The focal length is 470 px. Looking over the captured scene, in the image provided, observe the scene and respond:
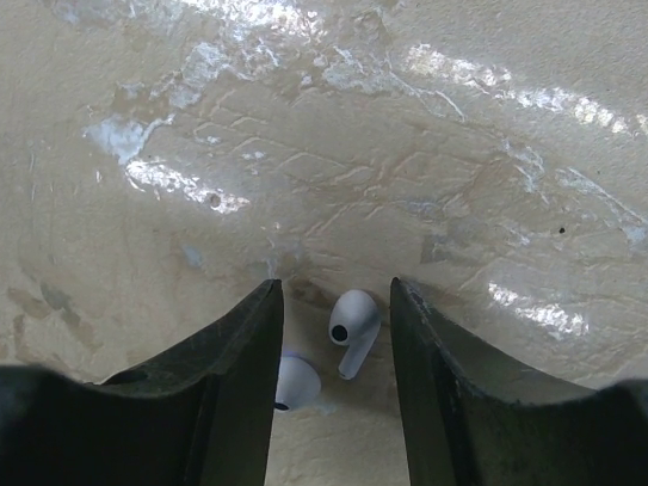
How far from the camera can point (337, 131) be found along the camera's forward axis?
145 mm

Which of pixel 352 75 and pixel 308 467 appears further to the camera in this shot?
pixel 308 467

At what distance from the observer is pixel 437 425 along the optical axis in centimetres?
7.4

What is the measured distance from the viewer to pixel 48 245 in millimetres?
177

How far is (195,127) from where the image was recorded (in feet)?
0.51

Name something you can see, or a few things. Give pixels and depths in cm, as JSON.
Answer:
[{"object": "white earbud", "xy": [352, 325], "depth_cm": 14.6}]

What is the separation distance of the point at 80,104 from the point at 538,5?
0.15 metres

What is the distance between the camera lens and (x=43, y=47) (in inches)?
6.33

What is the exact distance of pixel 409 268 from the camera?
0.15m

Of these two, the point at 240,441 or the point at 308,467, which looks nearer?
the point at 240,441

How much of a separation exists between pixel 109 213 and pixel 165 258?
2.6 cm

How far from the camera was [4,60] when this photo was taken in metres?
0.17

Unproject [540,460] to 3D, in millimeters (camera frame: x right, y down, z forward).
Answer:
(21, 21, 45)

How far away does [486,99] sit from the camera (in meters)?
0.13

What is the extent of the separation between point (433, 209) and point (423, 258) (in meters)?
0.02

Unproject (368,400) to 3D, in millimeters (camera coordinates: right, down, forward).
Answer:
(15, 54, 162)

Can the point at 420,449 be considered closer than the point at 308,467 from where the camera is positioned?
Yes

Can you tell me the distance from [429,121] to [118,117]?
10.4cm
